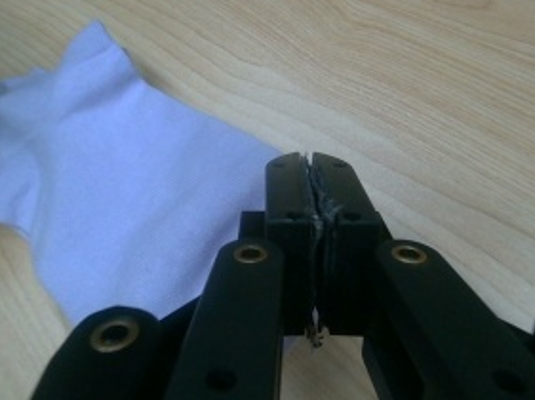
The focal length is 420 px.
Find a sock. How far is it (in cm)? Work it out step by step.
Position in the image: (115, 174)
Edges: (34, 268), (163, 93)
Size in pixels = sqrt((163 - 34)**2 + (268 - 93)**2) = 217 px
Physical size ~ 8.5 cm
Depth = focal length * physical size / size in pixels = 420 * 8.5 / 217 = 16.5 cm
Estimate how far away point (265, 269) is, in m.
0.069
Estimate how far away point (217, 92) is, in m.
0.194
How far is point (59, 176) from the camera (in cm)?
17.0
